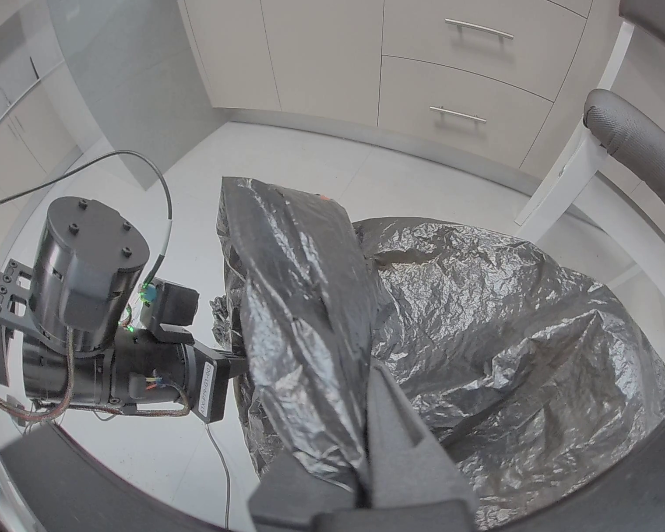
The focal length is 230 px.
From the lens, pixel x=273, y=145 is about 80.2 cm away.
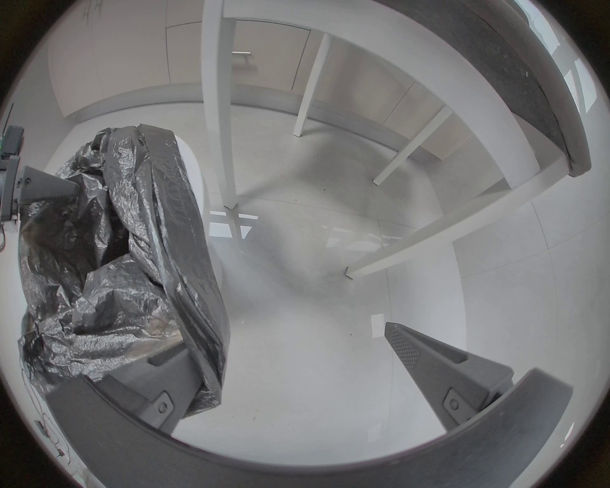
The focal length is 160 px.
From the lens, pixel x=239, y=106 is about 50.8 cm away.
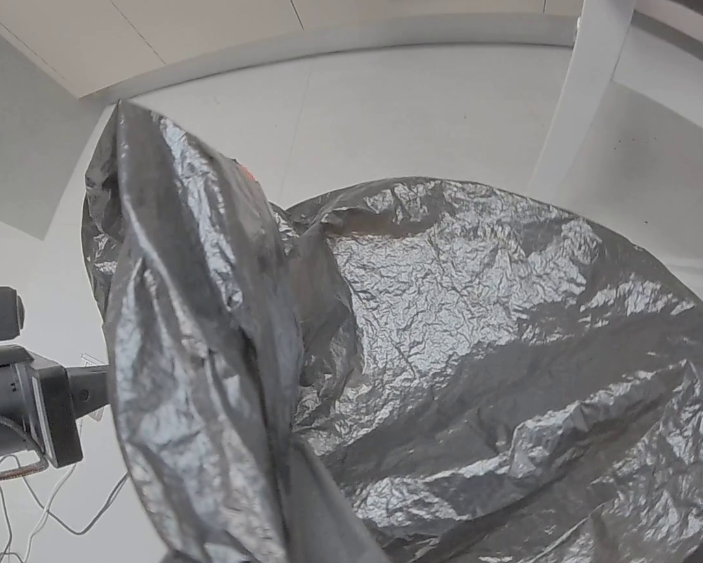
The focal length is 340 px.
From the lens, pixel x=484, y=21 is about 54.9 cm away.
